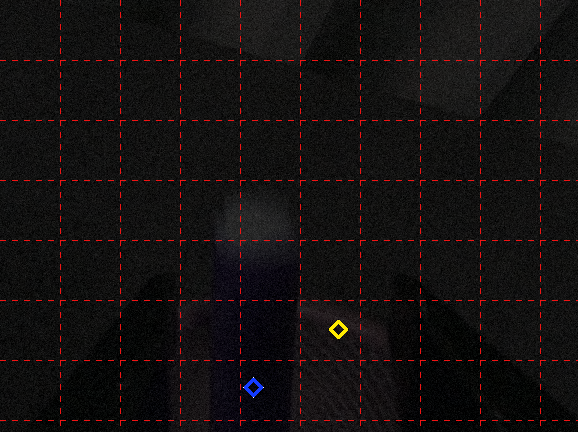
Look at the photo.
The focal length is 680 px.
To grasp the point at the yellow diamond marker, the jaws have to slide right.
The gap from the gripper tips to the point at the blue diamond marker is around 1.7 centimetres.
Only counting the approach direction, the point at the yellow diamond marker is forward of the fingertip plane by 1.9 centimetres.
